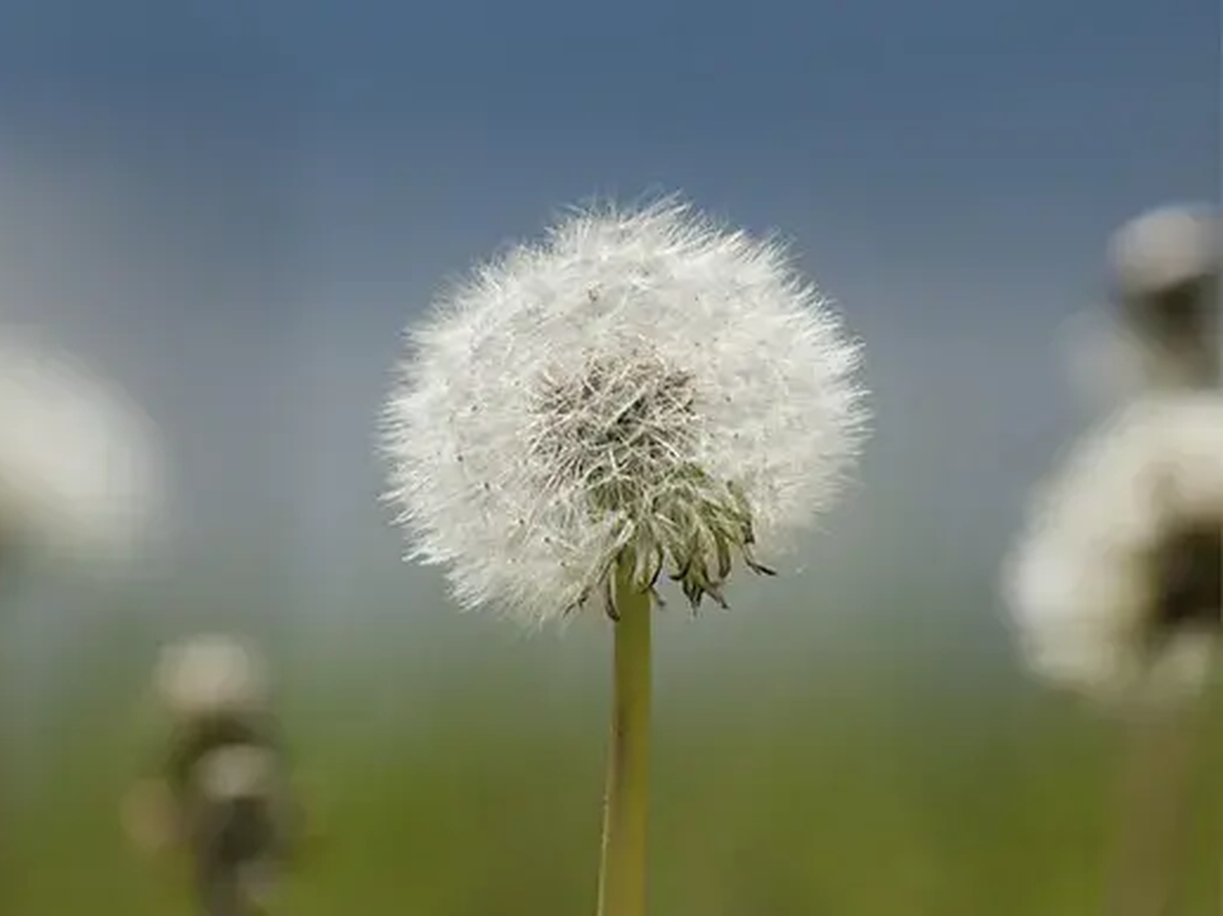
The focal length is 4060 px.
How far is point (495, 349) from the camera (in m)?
0.389
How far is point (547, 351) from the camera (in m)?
0.383
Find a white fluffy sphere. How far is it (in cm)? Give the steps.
Pixel: (620, 413)
Edge pixels: (393, 488), (848, 337)
Size in pixels = sqrt((848 - 393)^2 + (488 - 337)^2) = 479 px
Physical size: about 4.5 cm
Distance = focal length * physical size / size in pixels = 4060 * 4.5 / 479 = 38.1 cm
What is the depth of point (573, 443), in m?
0.378
